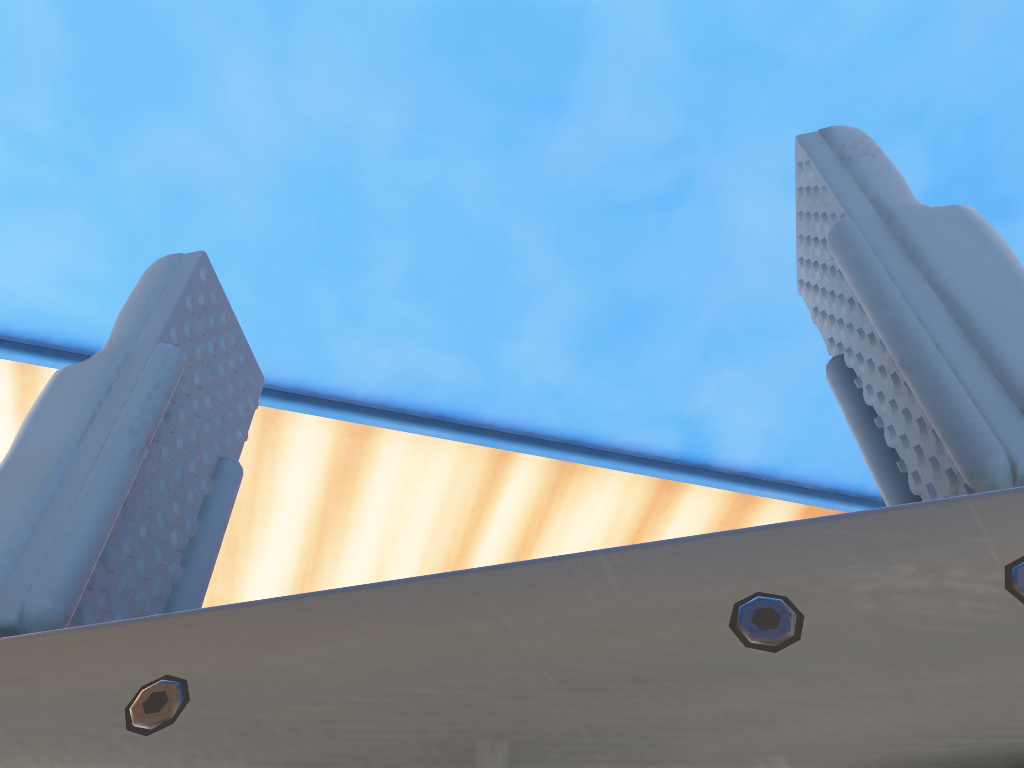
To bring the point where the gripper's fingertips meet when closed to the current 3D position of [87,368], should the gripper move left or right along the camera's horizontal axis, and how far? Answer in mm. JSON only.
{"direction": "left", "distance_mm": 57}

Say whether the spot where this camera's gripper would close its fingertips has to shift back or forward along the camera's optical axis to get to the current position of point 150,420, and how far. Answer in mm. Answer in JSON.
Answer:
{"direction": "back", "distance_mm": 36}

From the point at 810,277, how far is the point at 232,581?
0.33 m

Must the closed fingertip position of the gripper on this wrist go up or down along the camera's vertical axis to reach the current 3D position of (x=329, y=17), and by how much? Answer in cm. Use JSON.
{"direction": "up", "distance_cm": 8.2}

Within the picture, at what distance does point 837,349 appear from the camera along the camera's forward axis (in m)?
0.13

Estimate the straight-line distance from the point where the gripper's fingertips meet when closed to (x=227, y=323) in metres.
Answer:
0.05

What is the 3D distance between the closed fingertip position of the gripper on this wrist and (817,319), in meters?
0.05

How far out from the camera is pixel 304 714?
62mm

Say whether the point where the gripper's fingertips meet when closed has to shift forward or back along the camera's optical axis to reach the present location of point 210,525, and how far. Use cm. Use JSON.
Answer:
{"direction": "back", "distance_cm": 2.2}

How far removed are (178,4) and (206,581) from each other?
0.617 feet

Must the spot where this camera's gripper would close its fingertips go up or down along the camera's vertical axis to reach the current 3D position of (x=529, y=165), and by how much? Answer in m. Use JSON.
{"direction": "up", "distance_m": 0.048}

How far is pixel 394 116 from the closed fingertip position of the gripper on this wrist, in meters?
0.14

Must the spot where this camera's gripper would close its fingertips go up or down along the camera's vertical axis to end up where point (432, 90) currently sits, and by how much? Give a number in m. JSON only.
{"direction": "up", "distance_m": 0.066}

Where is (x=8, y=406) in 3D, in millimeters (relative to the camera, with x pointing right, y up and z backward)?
(-190, -8, -343)

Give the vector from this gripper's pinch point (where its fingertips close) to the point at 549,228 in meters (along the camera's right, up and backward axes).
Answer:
(0.013, 0.031, -0.141)

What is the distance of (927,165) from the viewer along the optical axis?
0.929 ft

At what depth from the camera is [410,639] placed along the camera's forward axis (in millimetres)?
65

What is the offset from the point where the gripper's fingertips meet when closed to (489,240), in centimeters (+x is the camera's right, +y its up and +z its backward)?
(-0.6, 2.7, -14.4)

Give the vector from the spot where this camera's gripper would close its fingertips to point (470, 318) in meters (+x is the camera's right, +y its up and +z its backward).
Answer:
(-0.013, 0.003, -0.162)
